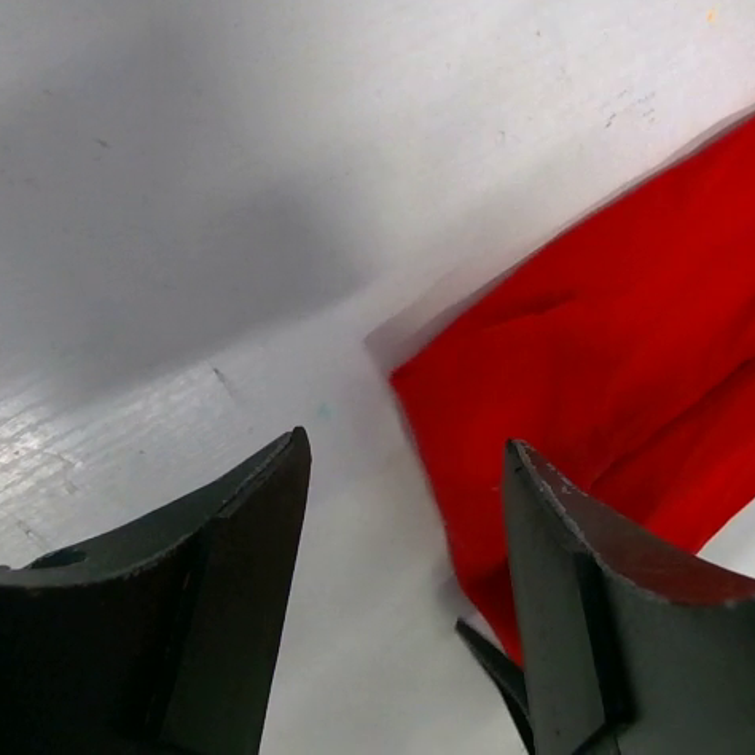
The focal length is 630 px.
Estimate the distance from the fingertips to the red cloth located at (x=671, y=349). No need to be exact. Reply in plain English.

The Euclidean distance from the gripper fingertips to the red cloth located at (x=671, y=349) is 18cm.

